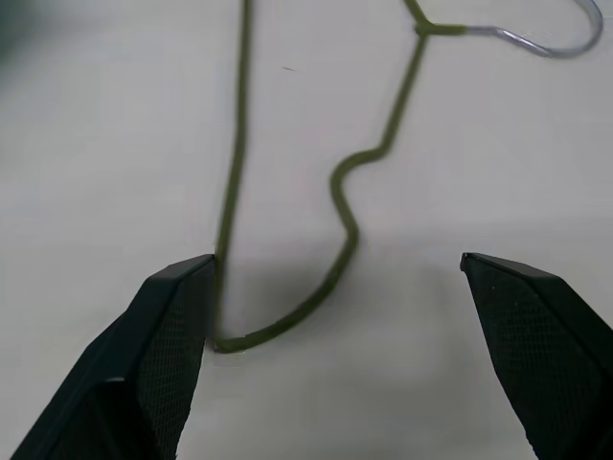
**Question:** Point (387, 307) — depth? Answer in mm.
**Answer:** 119

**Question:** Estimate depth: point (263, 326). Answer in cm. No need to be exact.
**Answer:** 11

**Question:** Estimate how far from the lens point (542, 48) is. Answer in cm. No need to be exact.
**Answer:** 17

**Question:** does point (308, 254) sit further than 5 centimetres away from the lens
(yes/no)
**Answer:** Yes

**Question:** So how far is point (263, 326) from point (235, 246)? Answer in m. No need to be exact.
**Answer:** 0.03

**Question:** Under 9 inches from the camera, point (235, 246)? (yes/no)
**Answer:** Yes

